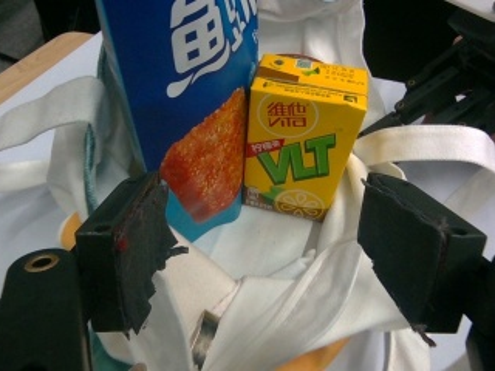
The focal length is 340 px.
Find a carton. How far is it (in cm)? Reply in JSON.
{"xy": [308, 93], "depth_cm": 18.1}
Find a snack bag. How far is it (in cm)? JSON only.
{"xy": [180, 44], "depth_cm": 13.5}
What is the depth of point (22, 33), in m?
1.71
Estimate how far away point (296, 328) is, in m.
0.14
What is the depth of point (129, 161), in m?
0.17
